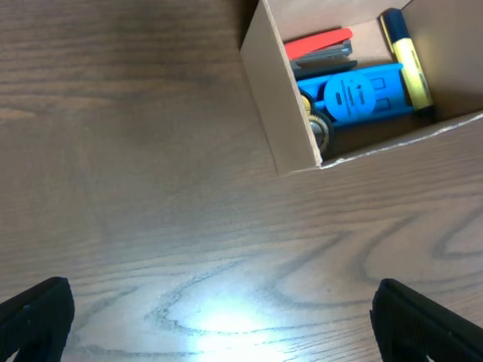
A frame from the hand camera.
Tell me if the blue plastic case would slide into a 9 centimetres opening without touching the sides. Yes.
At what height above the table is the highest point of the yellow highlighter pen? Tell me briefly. It reaches 2.3 centimetres.
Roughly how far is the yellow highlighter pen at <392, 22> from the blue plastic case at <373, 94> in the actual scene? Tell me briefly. Roughly 8.3 centimetres.
